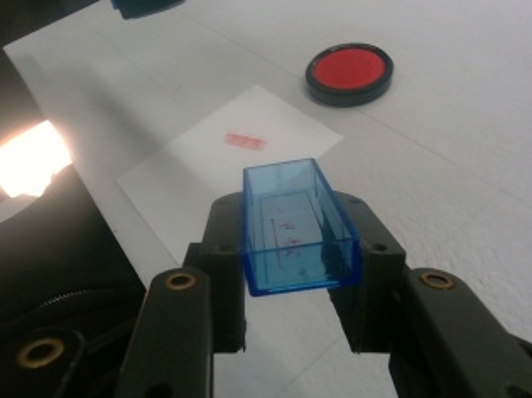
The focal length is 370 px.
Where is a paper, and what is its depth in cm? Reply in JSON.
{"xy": [257, 132], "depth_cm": 28.9}
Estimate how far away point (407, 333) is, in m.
0.07
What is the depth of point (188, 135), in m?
0.30
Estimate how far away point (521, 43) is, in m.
0.29
